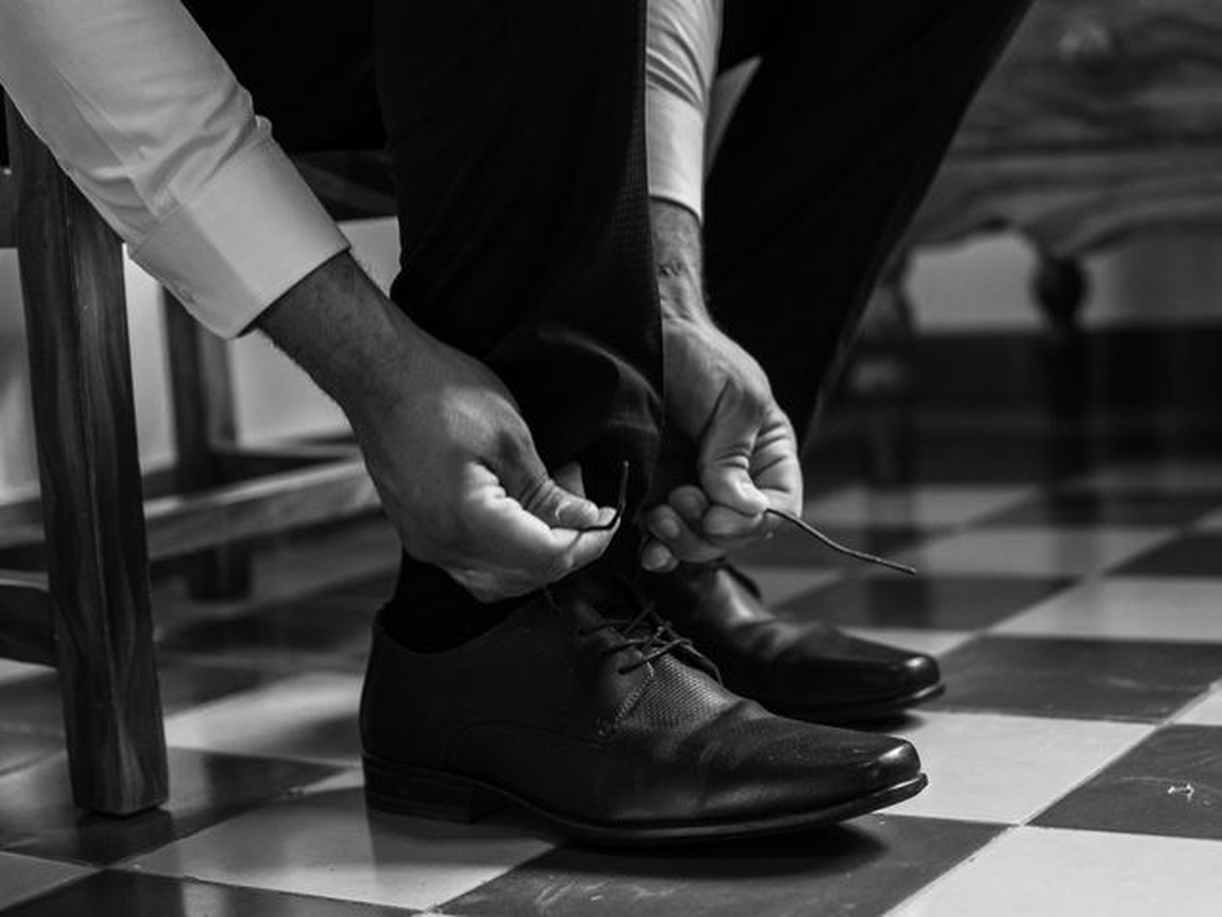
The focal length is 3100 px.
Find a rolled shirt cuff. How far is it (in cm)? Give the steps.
Pixel: (241, 241)
Endpoints: (170, 291), (312, 191)
Size in the image = √((312 - 170)² + (291 - 191)²) = 174 px
Actual size ≈ 8.6 cm
Distance from the camera = focal length · actual size / size in the image = 3100 · 8.6 / 174 = 153.2 cm
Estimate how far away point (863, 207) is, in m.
1.905
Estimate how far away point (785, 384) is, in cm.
190.4
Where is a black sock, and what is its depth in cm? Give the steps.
Pixel: (438, 610)
Endpoints: (388, 604), (505, 618)
Size in the image = √((505 - 388)² + (618 - 604)²) = 118 px
Actual size ≈ 6.2 cm
Distance from the camera = focal length · actual size / size in the image = 3100 · 6.2 / 118 = 162.9 cm
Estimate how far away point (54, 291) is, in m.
1.721
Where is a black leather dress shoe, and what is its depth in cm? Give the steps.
Pixel: (606, 732)
Endpoints: (361, 702), (923, 782)
Size in the image = √((923 - 361)² + (782 - 702)²) = 568 px
Actual size ≈ 29.4 cm
Distance from the camera = focal length · actual size / size in the image = 3100 · 29.4 / 568 = 160.5 cm
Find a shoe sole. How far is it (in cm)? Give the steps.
Pixel: (487, 801)
Endpoints: (365, 797), (915, 793)
Size in the image = √((915 - 365)² + (797 - 793)²) = 550 px
Actual size ≈ 29.4 cm
Distance from the camera = focal length · actual size / size in the image = 3100 · 29.4 / 550 = 165.7 cm
